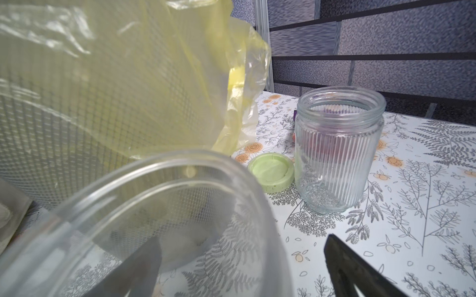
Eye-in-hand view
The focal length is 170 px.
**Question:** If someone blew on the ribbed jar from the side facing the middle of the photo, which way would it drift in the image, right or left?
Options: right | left
**Answer:** right

**Question:** Advising a photographer using on-camera flash on two matching objects: which risks being overexposed, the ribbed jar or the green lid?
Options: the green lid | the ribbed jar
**Answer:** the ribbed jar

